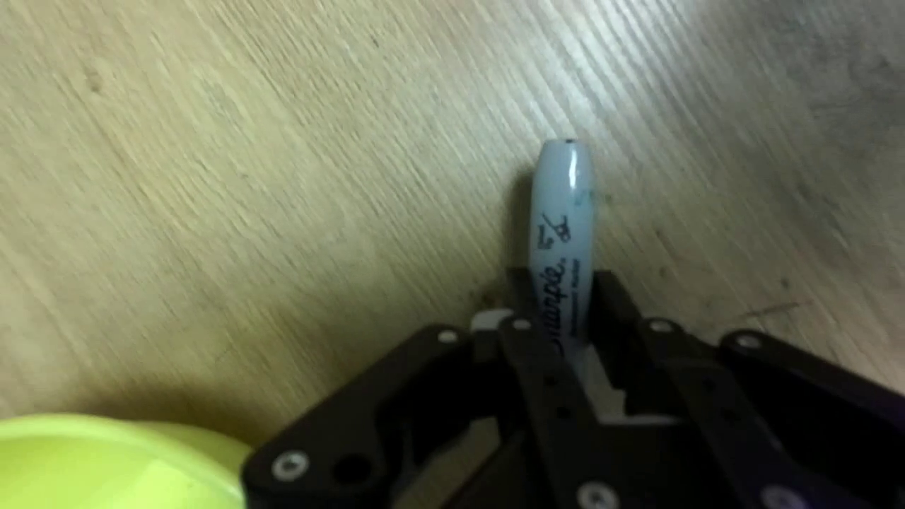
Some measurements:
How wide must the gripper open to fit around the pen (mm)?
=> 19 mm
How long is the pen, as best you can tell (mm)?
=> 61 mm
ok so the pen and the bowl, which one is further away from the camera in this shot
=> the bowl
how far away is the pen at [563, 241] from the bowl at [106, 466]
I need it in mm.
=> 206 mm
